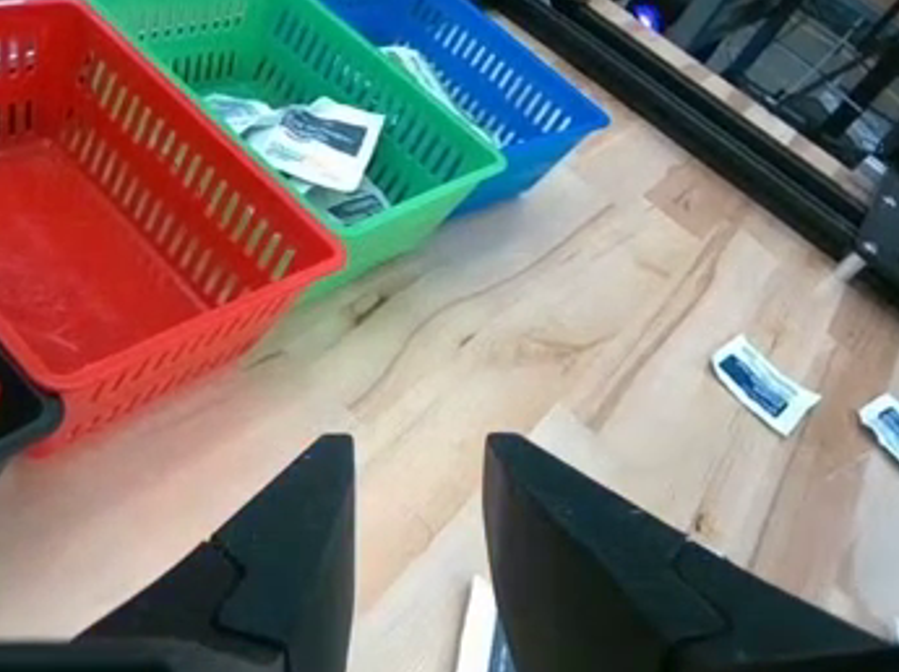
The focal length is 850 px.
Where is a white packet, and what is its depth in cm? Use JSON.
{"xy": [772, 397], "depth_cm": 41.6}
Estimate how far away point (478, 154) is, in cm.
35.2
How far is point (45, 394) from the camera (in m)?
0.19
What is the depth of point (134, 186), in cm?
31.7
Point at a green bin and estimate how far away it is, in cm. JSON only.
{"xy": [241, 35], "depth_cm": 39.8}
